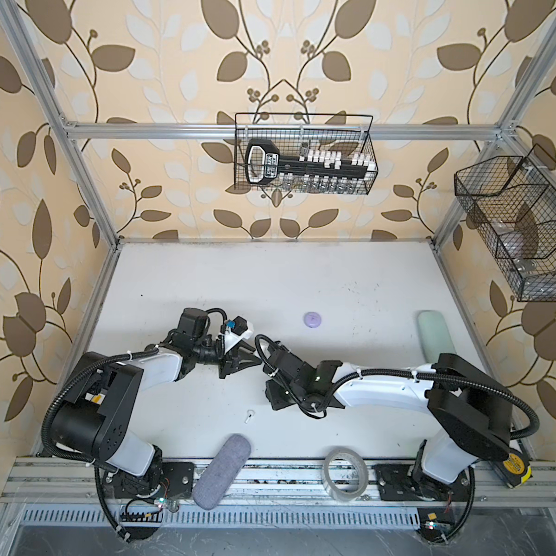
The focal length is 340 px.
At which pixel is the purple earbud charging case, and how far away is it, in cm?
(312, 319), 100.3 cm
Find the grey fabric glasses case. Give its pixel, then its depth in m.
(218, 475), 0.729 m
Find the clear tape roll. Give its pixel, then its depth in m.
(345, 472), 0.766 m
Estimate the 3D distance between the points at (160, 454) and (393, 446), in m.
0.53
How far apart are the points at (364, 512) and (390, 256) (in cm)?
80.6
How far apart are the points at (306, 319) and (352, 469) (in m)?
0.40
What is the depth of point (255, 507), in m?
0.72
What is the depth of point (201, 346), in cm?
77.3
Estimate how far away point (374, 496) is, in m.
0.74
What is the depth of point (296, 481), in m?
0.76
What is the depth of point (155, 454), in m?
0.66
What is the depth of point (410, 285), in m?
1.10
